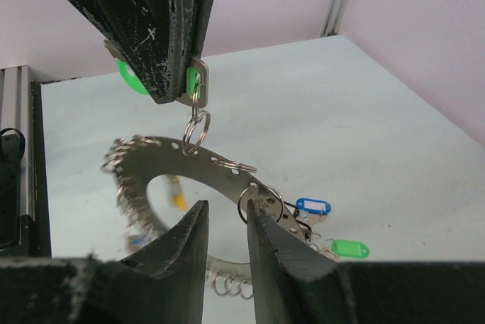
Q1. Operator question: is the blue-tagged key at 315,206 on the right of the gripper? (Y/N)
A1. Y

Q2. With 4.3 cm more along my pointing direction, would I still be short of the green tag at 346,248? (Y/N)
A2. Y

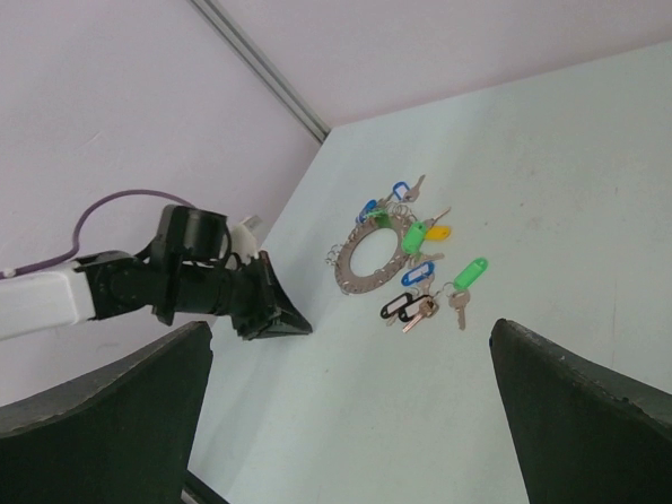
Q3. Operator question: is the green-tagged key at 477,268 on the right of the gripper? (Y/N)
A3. Y

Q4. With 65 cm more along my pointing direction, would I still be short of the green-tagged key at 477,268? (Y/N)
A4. N

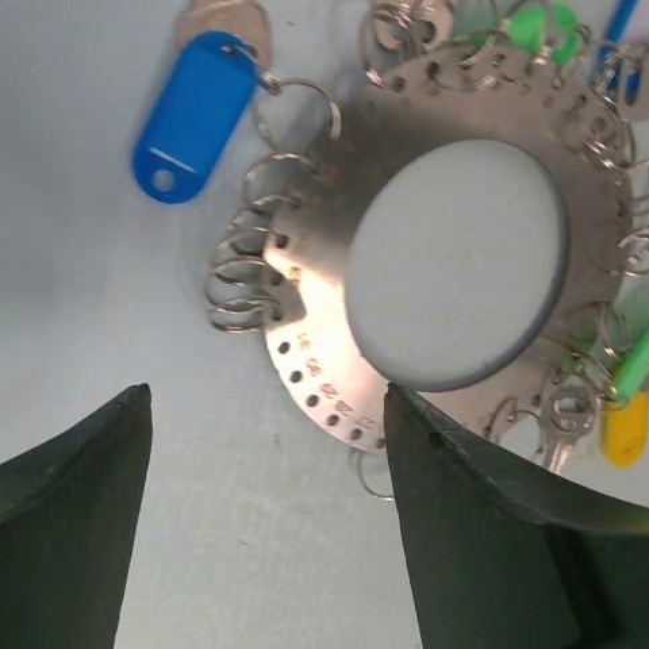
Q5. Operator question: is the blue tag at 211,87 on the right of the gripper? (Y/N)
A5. N

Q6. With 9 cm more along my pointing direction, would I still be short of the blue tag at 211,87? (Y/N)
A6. N

